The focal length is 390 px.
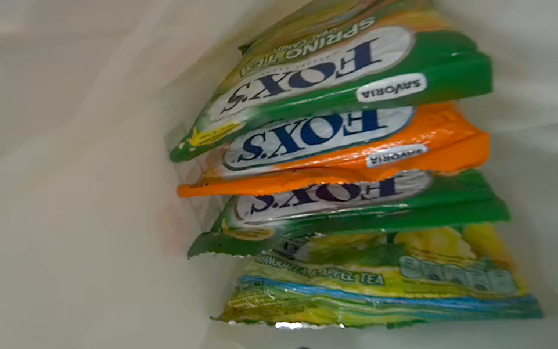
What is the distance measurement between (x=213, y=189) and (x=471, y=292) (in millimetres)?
118

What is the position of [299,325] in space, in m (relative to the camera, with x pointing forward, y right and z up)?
(0.200, 0.007, -0.068)

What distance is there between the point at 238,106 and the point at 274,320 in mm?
99

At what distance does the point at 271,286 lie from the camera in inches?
8.06

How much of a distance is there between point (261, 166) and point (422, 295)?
86 millimetres

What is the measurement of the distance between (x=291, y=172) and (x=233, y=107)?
40mm

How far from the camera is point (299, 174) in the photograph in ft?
0.607

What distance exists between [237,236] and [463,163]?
0.103 m

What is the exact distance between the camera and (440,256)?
0.663 ft

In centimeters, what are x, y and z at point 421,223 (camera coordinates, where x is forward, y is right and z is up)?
(18.8, 5.8, -1.9)

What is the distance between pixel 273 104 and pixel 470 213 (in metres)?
0.092

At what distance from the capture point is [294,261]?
209mm

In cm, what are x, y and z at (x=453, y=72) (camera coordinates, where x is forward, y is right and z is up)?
(16.2, 6.2, 3.6)

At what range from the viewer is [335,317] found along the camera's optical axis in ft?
0.638

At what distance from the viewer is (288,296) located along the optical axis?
0.657 ft

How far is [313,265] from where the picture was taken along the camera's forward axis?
204mm

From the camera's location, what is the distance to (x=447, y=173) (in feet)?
0.631

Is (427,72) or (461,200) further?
(461,200)

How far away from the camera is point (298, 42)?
20.6 centimetres
